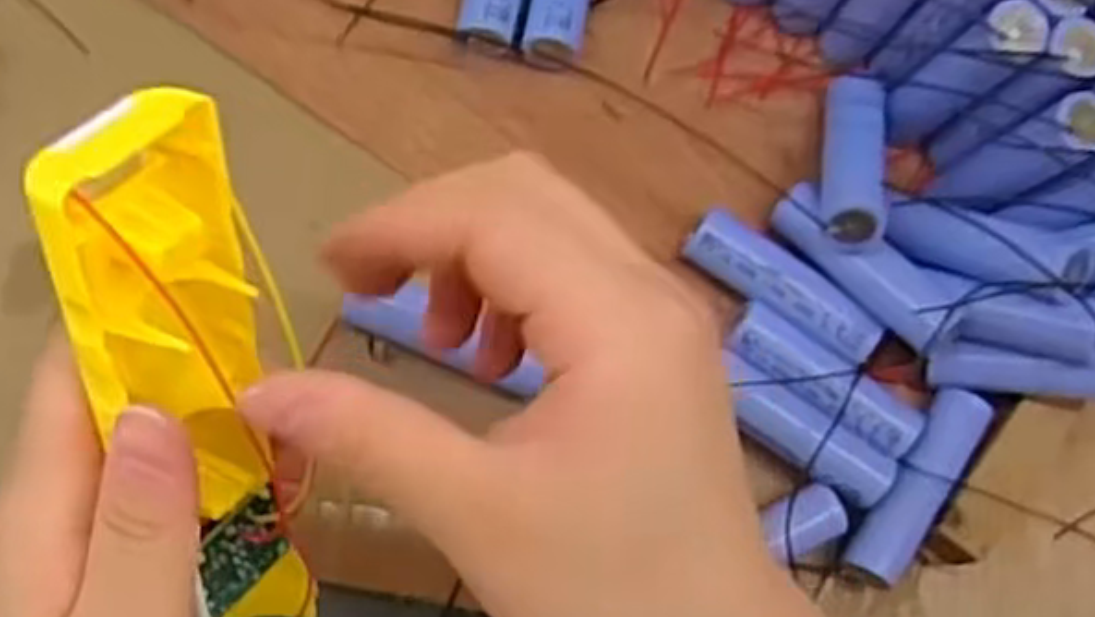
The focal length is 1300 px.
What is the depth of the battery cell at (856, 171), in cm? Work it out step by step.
Opposite edges: (851, 76), (851, 246)
True size ≈ 5.2 cm
Size in pixels = 246 − 76 = 170 px
Distance from the camera = focal length × true size ÷ size in pixels = 1300 × 5.2 ÷ 170 = 39.8 cm
